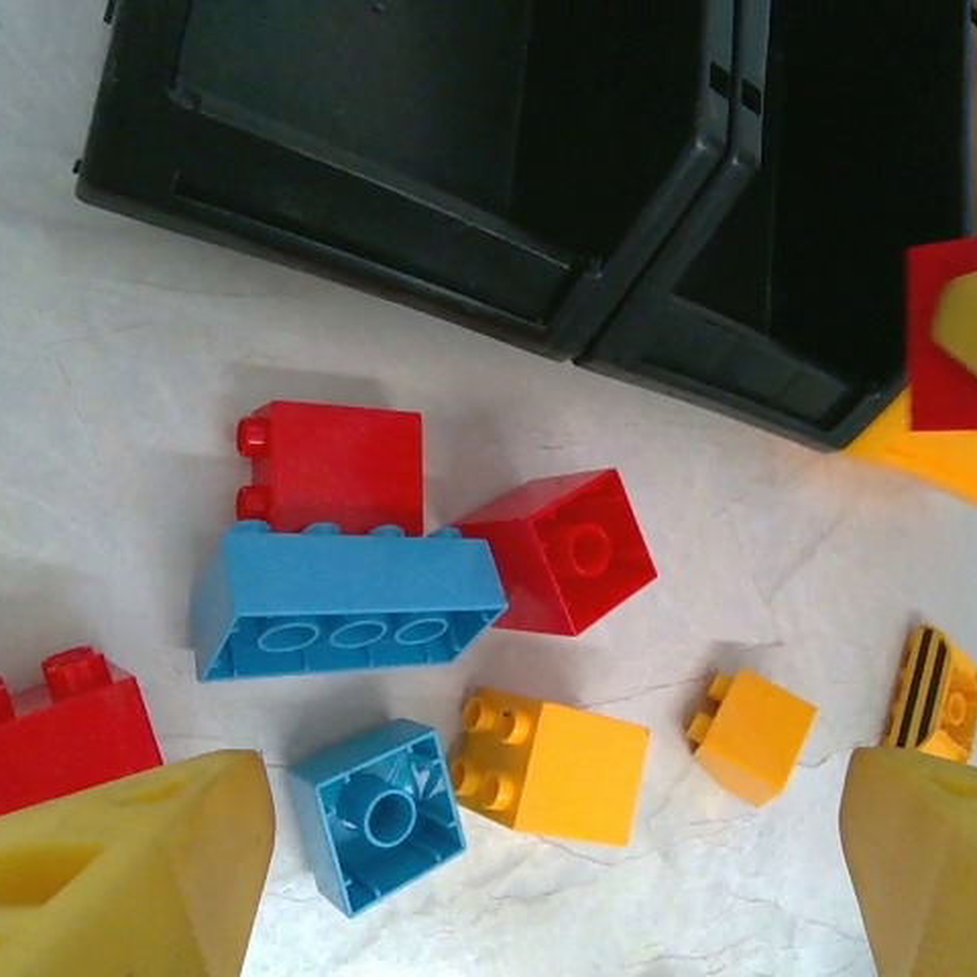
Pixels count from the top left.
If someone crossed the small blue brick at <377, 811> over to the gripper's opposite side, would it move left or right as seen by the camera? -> right
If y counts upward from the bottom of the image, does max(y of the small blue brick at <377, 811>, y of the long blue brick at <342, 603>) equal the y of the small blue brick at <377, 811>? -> no
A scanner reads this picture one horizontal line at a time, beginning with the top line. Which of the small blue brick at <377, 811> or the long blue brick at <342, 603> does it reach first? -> the long blue brick
